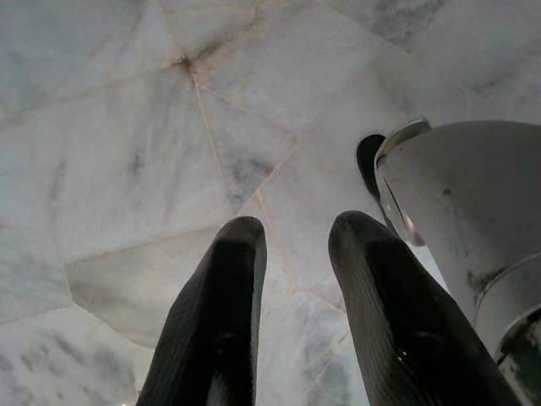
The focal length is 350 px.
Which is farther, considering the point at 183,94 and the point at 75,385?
the point at 75,385

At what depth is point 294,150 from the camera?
25.58 inches

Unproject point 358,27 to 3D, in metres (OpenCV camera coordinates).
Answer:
(0.155, -0.318, 0.621)

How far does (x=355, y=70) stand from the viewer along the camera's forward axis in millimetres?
627

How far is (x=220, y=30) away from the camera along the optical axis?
2.121 ft

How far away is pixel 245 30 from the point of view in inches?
25.26

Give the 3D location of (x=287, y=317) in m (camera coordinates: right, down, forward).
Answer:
(0.029, 0.229, 0.684)

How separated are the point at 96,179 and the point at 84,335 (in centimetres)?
34.2

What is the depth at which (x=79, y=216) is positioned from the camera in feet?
2.357

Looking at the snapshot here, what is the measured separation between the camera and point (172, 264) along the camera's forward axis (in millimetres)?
700

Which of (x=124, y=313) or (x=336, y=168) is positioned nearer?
(x=336, y=168)

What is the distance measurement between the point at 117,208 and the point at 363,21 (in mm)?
599

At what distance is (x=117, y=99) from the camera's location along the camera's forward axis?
2.235 ft

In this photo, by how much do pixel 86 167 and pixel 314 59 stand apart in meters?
0.503

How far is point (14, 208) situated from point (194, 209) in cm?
40.6

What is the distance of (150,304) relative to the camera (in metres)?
0.717

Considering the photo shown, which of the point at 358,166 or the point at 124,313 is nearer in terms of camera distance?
the point at 358,166

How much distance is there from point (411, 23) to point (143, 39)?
0.503 metres

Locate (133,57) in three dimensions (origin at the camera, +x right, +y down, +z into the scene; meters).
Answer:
(-0.275, -0.286, 0.670)

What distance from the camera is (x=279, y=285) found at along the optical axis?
0.678 m

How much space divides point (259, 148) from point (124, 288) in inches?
16.08
